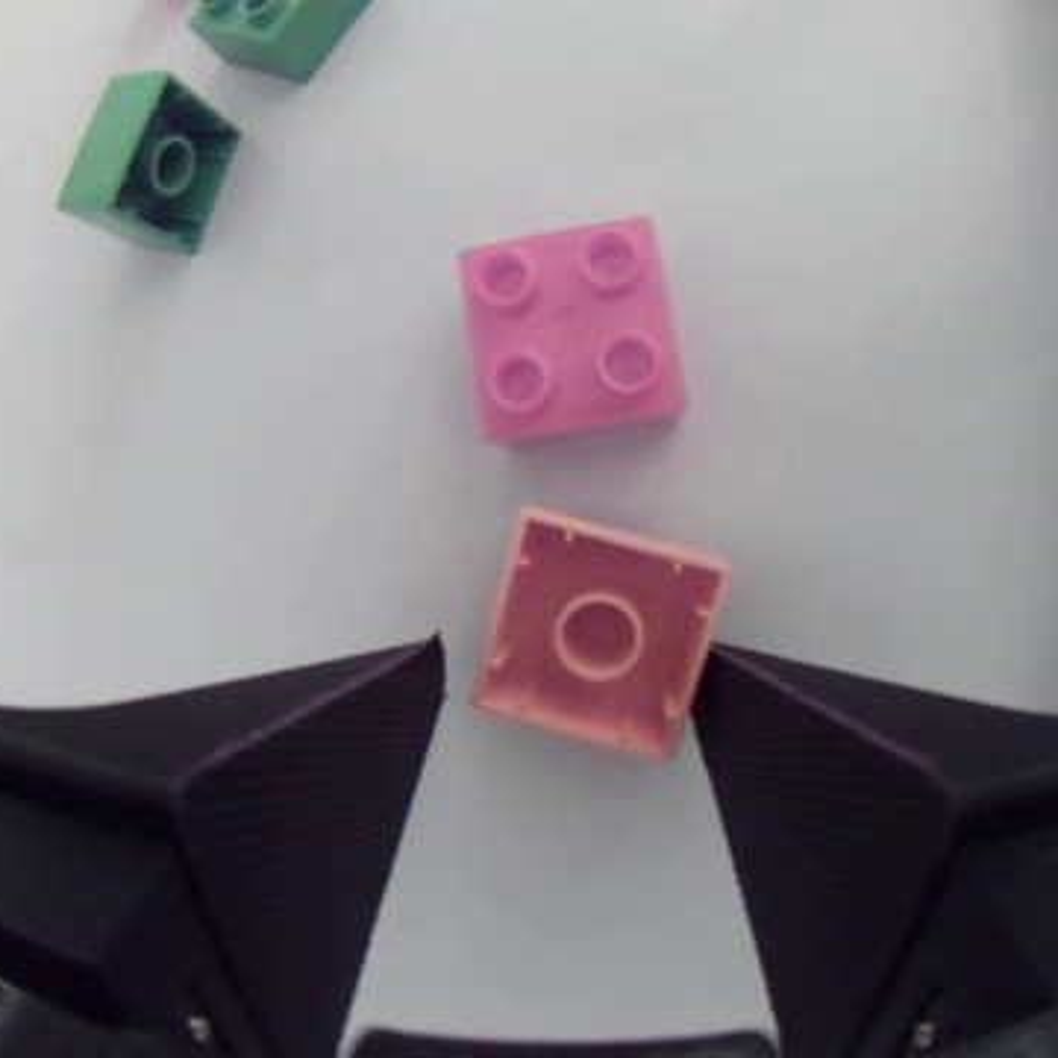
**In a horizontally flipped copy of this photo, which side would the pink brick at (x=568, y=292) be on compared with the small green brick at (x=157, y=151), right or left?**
left

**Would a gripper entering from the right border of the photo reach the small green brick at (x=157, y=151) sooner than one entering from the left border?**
no

